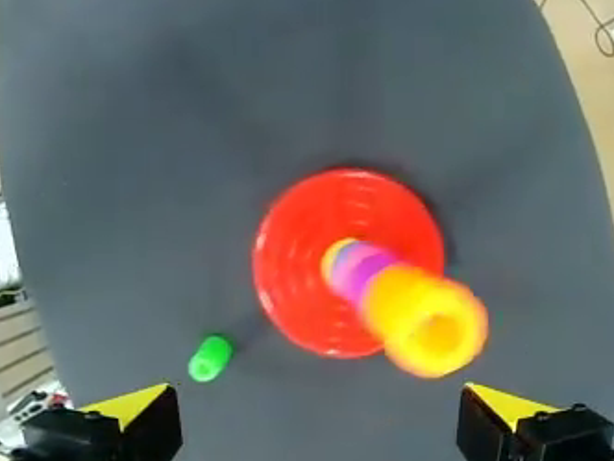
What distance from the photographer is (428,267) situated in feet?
1.111

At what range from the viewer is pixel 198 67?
36.2cm

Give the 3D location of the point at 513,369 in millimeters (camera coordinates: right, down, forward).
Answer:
(219, 147, 357)

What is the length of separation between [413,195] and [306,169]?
0.101m

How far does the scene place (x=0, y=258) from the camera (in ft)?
2.561

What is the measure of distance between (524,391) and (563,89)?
0.345m

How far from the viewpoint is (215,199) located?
1.190ft

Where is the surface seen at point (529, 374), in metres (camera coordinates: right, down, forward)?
(0.242, 0.156, 0.357)

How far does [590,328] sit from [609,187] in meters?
1.133

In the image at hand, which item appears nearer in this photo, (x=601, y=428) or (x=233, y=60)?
(x=601, y=428)

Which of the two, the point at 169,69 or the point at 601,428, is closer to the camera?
the point at 601,428

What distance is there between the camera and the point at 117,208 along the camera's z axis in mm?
364

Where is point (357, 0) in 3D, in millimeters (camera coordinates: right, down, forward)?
(49, -243, 359)

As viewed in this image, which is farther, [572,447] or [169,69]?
[169,69]

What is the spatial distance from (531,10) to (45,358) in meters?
0.925

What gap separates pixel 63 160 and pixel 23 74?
0.148 metres

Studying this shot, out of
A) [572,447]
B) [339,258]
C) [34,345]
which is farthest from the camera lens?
[34,345]

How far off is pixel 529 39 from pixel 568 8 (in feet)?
4.171

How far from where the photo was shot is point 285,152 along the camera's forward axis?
0.361 m

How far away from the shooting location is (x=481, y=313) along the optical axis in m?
0.359

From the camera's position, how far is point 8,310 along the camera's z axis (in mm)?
528

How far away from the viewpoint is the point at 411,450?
1.177 ft

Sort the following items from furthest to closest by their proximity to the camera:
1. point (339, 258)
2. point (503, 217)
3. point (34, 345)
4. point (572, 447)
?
point (34, 345) > point (503, 217) > point (339, 258) > point (572, 447)
